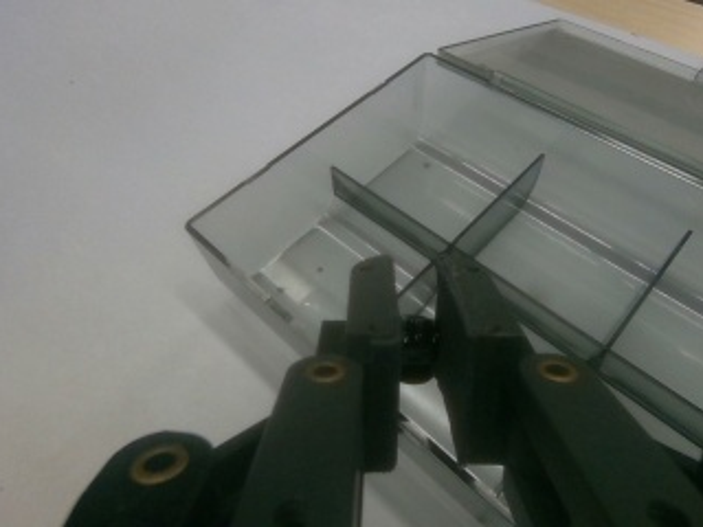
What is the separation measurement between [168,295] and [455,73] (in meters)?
0.156

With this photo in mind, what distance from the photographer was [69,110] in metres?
0.272

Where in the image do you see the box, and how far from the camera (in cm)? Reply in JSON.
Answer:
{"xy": [271, 198], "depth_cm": 17.7}

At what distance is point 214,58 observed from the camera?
0.947ft

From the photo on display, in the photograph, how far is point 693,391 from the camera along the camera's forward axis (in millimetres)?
155

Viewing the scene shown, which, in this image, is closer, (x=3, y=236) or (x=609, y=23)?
(x=3, y=236)

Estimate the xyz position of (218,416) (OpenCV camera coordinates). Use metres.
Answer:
(-0.046, 0.053, 0.167)

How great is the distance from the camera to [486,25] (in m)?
0.284

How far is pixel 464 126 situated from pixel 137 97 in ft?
0.602

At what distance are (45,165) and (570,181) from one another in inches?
10.11

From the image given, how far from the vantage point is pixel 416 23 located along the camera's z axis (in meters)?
0.291

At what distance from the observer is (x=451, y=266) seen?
97mm

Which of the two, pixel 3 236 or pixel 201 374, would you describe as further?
pixel 3 236

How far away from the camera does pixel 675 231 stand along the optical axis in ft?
0.624

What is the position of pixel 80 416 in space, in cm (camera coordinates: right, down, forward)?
(-9.5, 5.4, 17.1)

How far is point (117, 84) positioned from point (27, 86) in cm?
5.6

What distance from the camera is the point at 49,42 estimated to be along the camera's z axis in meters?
0.315

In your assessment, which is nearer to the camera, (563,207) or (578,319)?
(578,319)
